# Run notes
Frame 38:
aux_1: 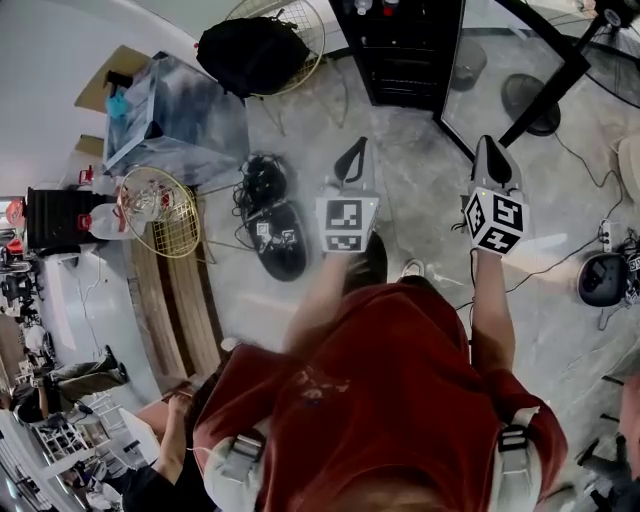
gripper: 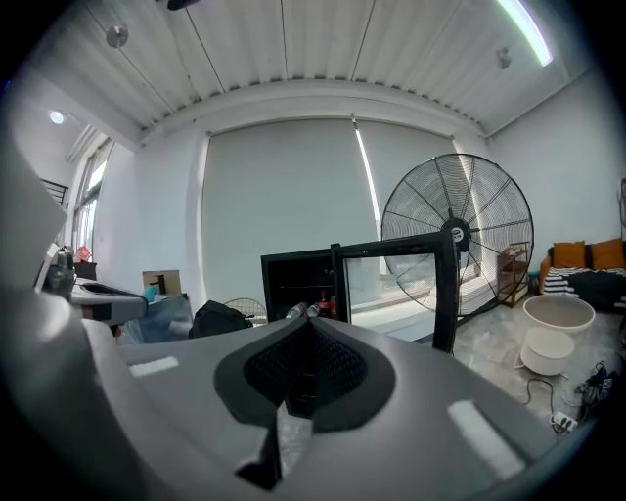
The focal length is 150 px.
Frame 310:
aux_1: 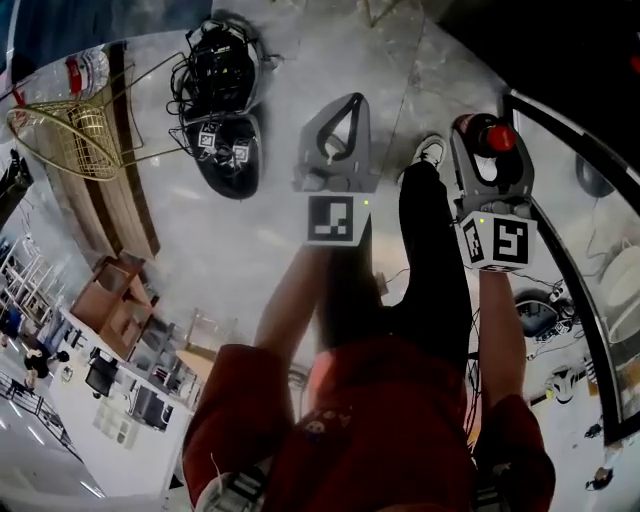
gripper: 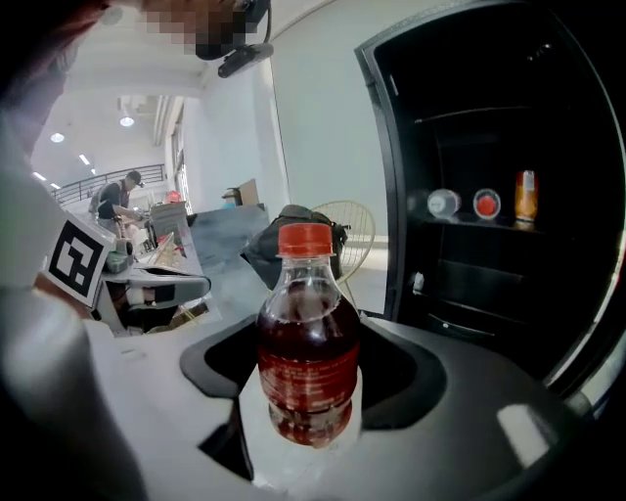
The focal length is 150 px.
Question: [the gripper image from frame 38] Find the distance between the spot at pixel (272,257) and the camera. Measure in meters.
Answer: Around 0.707 m.

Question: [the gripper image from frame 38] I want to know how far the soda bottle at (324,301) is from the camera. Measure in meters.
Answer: Around 0.818 m.

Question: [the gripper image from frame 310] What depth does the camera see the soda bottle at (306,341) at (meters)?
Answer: Around 0.073 m.

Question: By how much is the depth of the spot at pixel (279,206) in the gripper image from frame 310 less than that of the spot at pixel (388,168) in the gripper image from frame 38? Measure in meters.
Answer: 0.309 m.

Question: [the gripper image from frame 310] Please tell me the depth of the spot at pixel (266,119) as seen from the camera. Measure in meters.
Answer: Around 0.941 m.

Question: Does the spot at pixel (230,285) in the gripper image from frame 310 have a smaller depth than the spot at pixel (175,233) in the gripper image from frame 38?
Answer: Yes.

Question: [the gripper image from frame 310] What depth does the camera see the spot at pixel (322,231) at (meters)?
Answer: Around 0.090 m.

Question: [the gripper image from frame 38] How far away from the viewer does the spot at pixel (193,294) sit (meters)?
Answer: Around 1.122 m.

